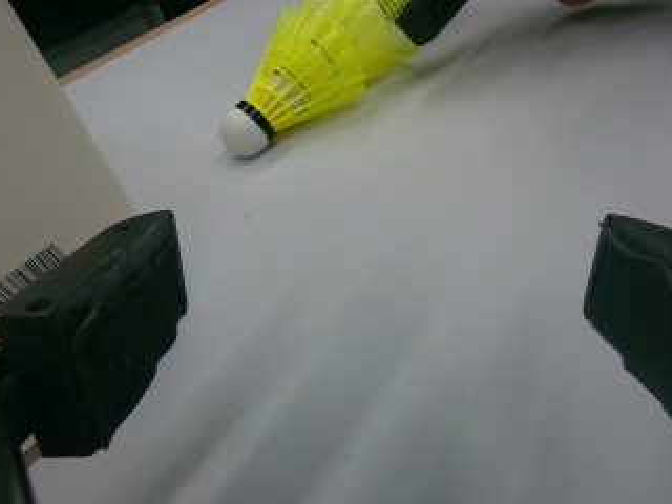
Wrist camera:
Tell me which of pixel (78, 292) and pixel (362, 202) is more distant from the lens. Answer: pixel (362, 202)
how far away is pixel (173, 303) from the camera in this shot
(Unit: centimeters) Just the number. Answer: 9.5
distance camera pixel (261, 473)
(Unit: centimeters) Just the number. Answer: 13.5
